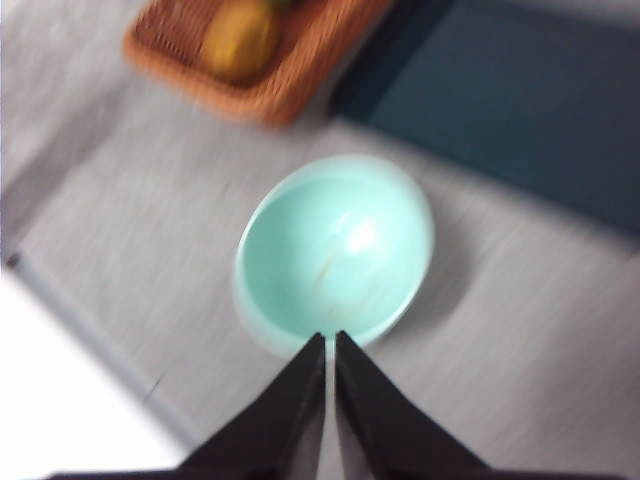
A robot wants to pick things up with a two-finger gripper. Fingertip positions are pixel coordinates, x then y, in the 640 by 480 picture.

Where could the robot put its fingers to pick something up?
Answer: [[337, 165], [346, 240]]

